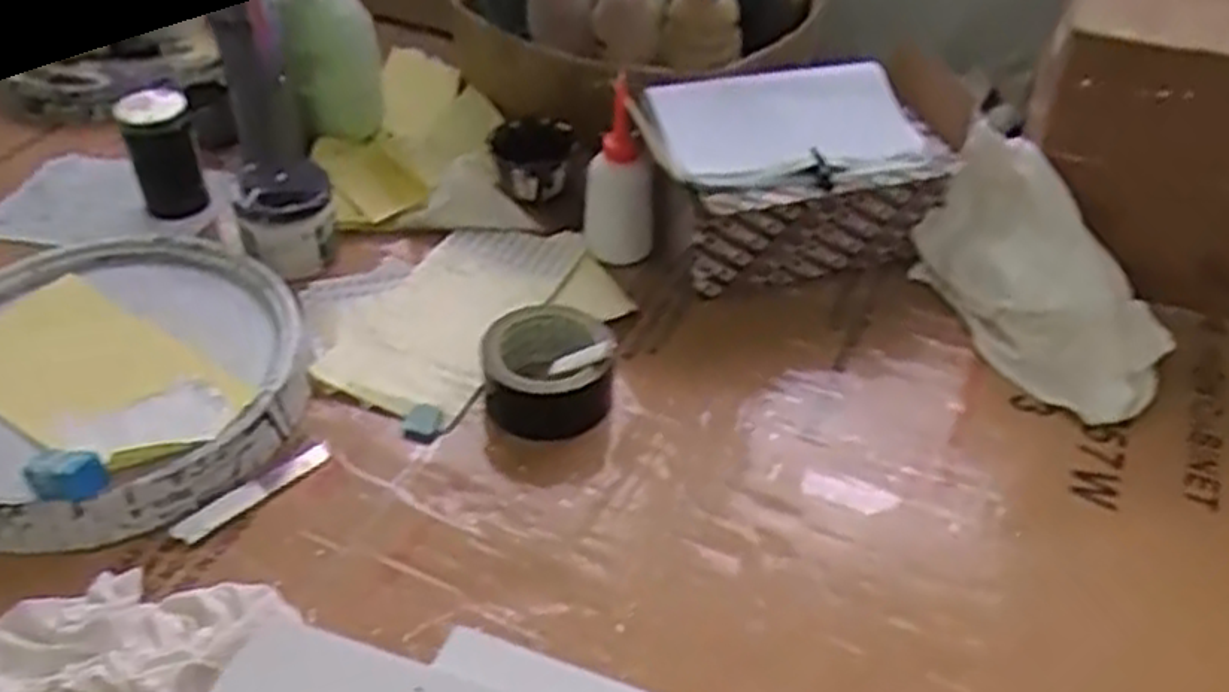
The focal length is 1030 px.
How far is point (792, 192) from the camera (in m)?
0.794
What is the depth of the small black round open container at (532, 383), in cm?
74.8
